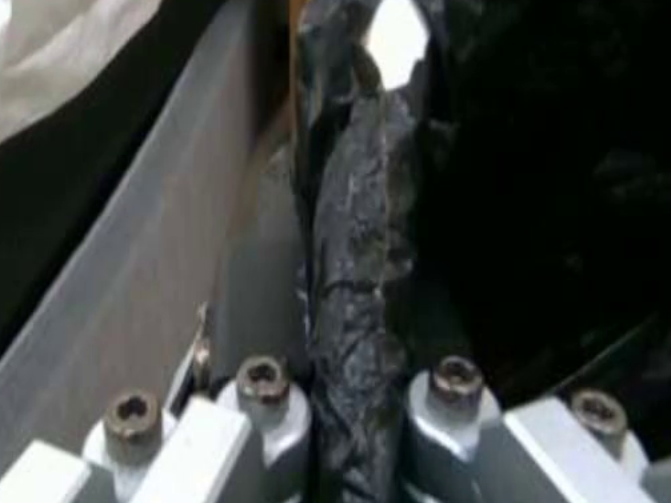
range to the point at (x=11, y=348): 17.3 inches
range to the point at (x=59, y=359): 18.3 inches
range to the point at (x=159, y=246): 23.6 inches
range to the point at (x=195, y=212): 27.4 inches
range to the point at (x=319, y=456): 3.9 inches
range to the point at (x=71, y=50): 15.2 inches
